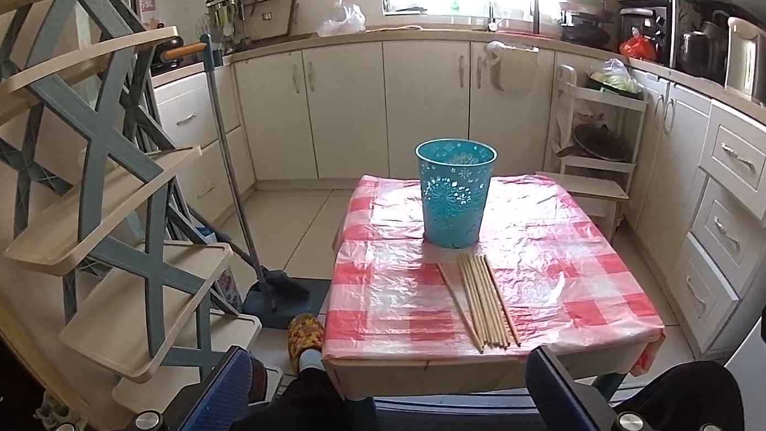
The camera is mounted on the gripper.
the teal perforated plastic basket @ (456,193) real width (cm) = 11
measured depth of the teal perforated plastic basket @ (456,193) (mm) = 510
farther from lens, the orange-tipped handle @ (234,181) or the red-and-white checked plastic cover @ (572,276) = orange-tipped handle
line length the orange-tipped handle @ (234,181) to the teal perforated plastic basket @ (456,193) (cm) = 51
